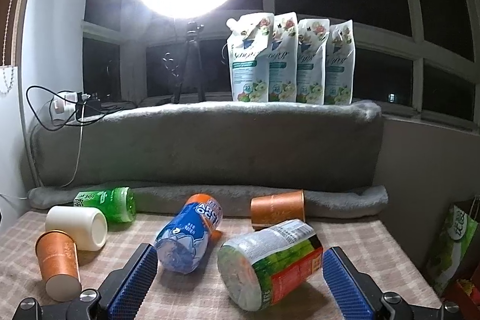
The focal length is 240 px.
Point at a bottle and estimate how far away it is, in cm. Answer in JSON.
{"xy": [182, 240], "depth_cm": 27.4}
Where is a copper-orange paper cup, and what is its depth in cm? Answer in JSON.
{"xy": [274, 209], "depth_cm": 35.5}
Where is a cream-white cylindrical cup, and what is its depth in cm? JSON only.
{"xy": [84, 225], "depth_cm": 29.7}
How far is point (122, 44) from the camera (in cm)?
95.7
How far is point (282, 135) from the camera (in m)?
0.413
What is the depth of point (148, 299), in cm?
24.8
